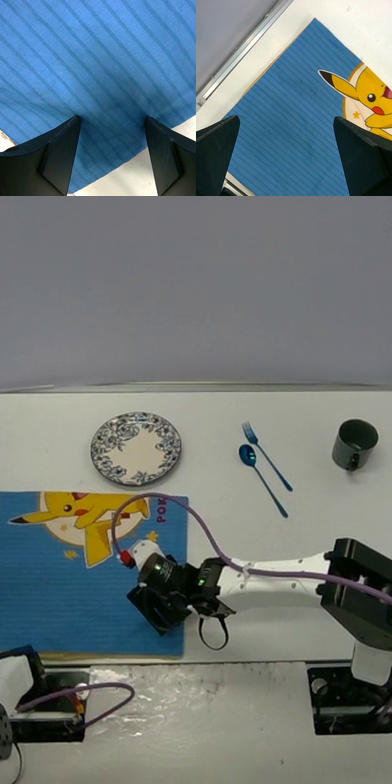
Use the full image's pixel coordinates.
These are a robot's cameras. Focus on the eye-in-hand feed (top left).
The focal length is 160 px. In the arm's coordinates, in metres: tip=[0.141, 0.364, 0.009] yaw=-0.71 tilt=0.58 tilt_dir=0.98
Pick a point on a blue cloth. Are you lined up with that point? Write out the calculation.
Blue cloth: pixel (105, 61)
Spot straight below the gripper: (111, 119)
Offset right in the image ≈ -0.005 m
Offset up in the image ≈ 0.054 m
Image right, in the arm's axes = (cos(yaw), sin(yaw)) = (cos(-0.71), sin(-0.71)) = (0.758, -0.652)
Image up, in the arm's axes = (-sin(yaw), cos(yaw)) = (0.652, 0.758)
Move = offset right * image right + offset up * image up = -0.005 * (0.758, -0.652) + 0.054 * (0.652, 0.758) = (0.031, 0.044) m
Target = tip + move = (0.141, 0.364) + (0.031, 0.044) = (0.172, 0.408) m
Distance to move = sqrt(0.031^2 + 0.044^2) = 0.054 m
Lined up (within 0.02 m)? 0.054 >= 0.02, so no
